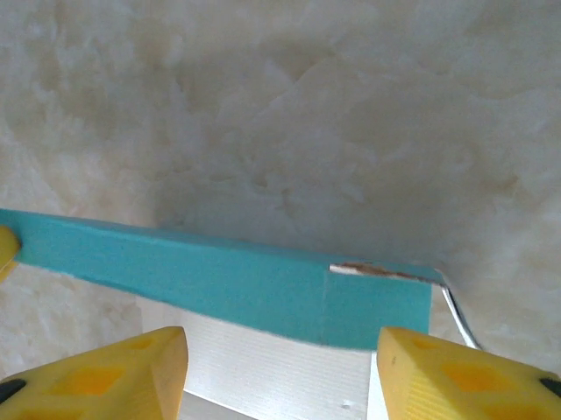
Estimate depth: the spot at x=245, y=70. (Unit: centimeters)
24.3 centimeters.
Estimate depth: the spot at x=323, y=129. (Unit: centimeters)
22.7 centimeters.
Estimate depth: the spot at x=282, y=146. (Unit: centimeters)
24.2 centimeters.
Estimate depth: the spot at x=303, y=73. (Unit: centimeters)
22.6 centimeters.
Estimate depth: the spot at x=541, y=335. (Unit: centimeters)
19.5 centimeters.
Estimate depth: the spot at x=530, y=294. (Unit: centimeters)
19.4 centimeters.
